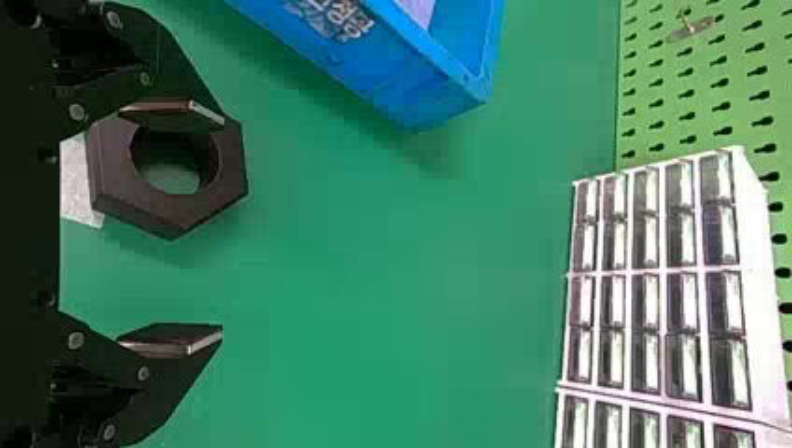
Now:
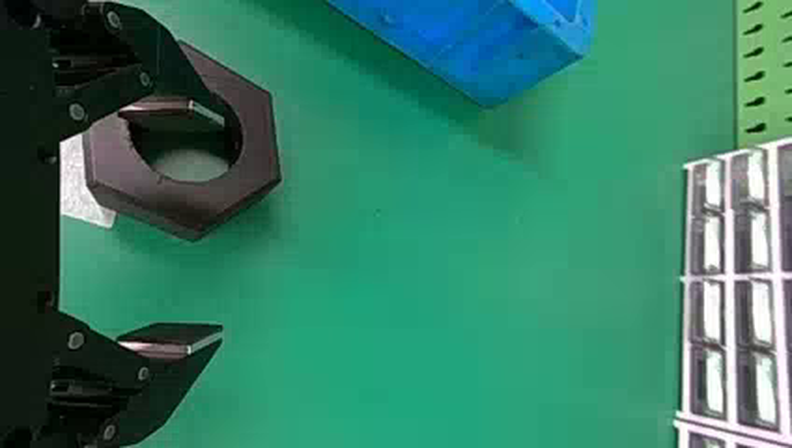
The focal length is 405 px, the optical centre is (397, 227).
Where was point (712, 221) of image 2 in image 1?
[589, 228]
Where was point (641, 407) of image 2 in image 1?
[530, 377]
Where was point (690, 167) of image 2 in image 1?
[576, 184]
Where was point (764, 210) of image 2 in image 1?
[624, 221]
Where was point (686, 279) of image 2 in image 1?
[569, 275]
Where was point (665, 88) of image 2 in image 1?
[560, 119]
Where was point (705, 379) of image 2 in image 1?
[578, 353]
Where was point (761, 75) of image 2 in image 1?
[633, 111]
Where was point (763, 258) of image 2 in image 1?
[621, 258]
